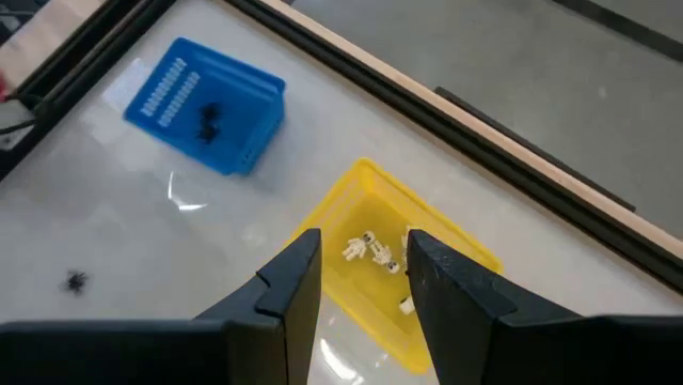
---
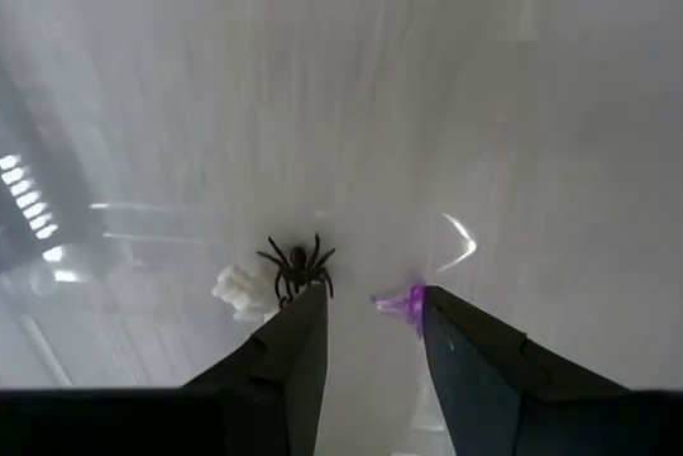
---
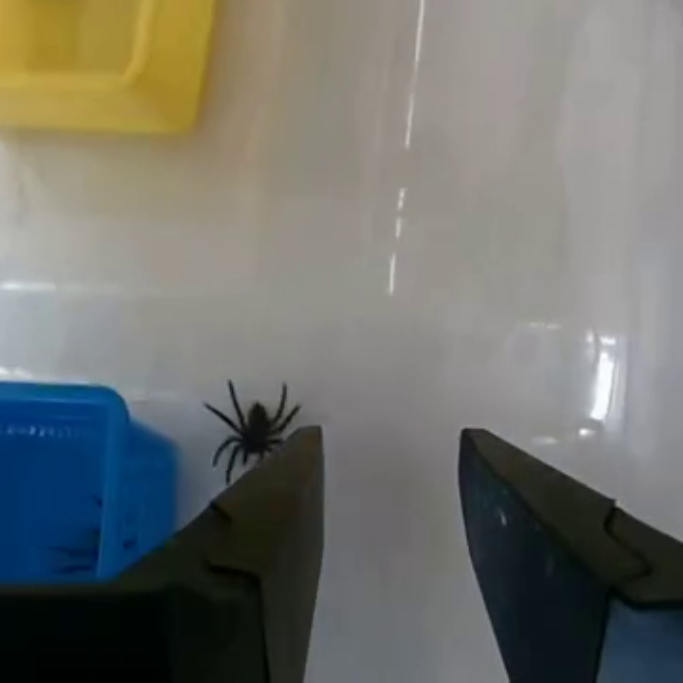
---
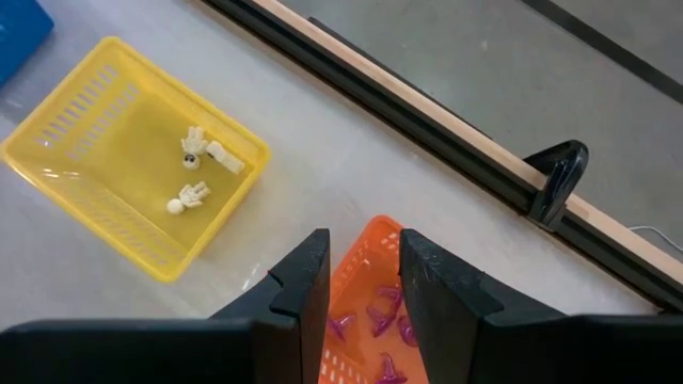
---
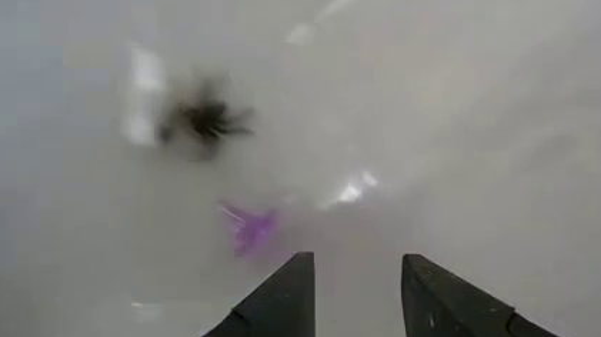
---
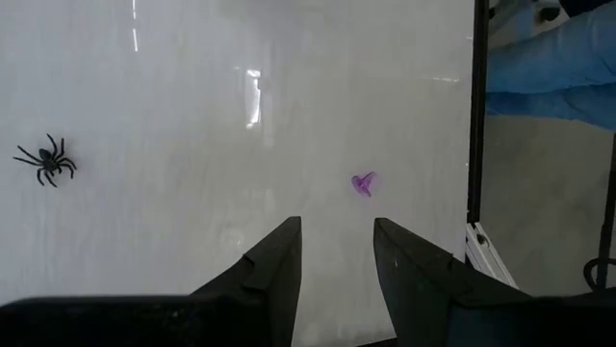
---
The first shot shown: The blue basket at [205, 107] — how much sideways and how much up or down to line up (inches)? Getting the TCP in line with the blue basket at [205, 107] takes 6.9 inches left and 0.1 inches up.
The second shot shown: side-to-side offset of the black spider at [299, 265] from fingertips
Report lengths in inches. Measured left/right from the fingertips, the black spider at [299, 265] sits 1.0 inches left.
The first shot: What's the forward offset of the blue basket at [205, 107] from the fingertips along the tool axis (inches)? Moving straight along its axis, the tool tip reaches the level of the blue basket at [205, 107] after 13.1 inches.
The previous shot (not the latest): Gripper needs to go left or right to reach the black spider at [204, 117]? Relative to the end effector, the black spider at [204, 117] falls on the left.
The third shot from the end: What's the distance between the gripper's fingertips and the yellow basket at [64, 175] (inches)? Distance from the claw tips to the yellow basket at [64, 175] is estimated at 10.4 inches.
